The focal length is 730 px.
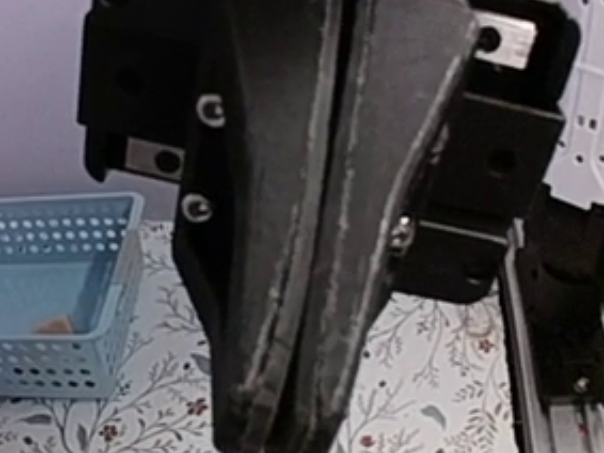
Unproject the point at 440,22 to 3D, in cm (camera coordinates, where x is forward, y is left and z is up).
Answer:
(11.7, -2.4, 3.3)

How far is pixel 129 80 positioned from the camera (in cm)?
14.3

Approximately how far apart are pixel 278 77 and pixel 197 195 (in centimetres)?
4.1

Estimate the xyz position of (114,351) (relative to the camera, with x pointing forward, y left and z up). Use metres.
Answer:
(0.598, 0.157, -0.108)

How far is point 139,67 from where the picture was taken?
141mm

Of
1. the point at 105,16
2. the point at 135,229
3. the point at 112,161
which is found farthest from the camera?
the point at 135,229

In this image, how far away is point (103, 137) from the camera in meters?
0.153

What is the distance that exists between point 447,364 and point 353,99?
0.538 metres

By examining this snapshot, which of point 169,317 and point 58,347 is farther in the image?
point 169,317

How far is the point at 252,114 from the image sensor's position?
102mm

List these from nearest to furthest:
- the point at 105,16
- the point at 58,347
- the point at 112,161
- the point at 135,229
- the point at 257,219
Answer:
the point at 257,219, the point at 105,16, the point at 112,161, the point at 58,347, the point at 135,229

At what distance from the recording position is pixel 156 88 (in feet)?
0.472

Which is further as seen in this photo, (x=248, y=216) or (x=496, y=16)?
(x=496, y=16)

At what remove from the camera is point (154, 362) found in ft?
2.069

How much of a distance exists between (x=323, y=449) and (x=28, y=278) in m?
0.703

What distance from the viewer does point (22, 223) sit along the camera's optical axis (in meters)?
0.718

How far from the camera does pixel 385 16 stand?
0.116m

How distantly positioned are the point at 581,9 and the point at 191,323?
434 mm

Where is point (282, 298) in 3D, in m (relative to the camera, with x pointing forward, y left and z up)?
(0.089, 0.002, -0.009)

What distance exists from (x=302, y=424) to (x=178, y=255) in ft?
0.210

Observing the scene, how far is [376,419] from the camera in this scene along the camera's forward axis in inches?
22.34

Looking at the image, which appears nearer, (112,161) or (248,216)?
(248,216)

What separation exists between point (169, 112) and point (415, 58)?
5.8cm
